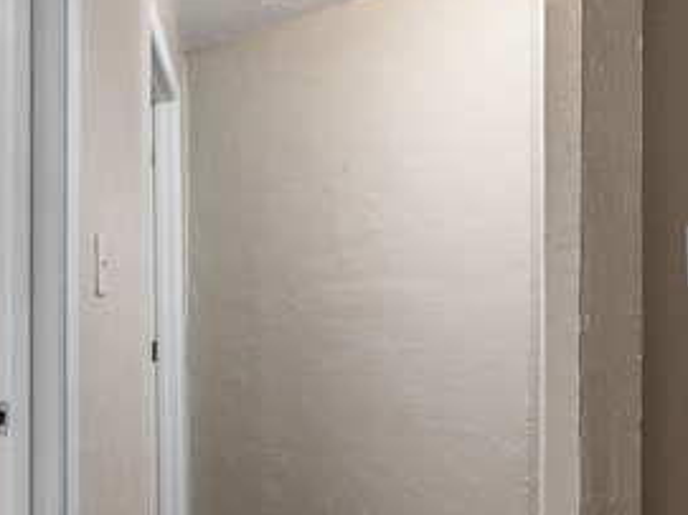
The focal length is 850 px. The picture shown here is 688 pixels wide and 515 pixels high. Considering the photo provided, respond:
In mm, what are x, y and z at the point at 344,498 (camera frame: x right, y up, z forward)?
(1, -952, 3261)

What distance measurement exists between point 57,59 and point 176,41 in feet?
7.34

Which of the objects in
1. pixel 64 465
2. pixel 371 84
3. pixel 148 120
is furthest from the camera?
pixel 371 84

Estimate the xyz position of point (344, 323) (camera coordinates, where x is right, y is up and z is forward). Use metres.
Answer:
(0.00, -0.27, 3.34)

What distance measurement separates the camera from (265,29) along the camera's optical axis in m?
3.65

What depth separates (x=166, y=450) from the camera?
11.5ft

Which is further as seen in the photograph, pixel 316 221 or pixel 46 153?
pixel 316 221

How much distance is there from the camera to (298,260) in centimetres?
348

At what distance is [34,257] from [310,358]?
2045 mm

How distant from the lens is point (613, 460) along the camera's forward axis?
1431mm

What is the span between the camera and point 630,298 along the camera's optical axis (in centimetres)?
146

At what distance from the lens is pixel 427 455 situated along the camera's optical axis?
3.05 metres

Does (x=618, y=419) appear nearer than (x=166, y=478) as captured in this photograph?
Yes

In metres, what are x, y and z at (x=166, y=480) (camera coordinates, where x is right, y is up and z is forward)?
(-0.73, -0.93, 3.47)

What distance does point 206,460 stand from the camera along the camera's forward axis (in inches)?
144

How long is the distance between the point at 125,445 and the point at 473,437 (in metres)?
1.34

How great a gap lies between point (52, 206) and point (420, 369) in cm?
190

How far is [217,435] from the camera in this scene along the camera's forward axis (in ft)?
12.0

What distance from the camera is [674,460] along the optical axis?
1.49 m

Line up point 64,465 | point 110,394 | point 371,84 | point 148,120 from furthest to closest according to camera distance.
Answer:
point 371,84, point 148,120, point 110,394, point 64,465

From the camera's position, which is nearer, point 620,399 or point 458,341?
point 620,399

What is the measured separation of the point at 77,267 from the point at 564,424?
0.90 m

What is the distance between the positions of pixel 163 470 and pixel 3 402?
2.23m
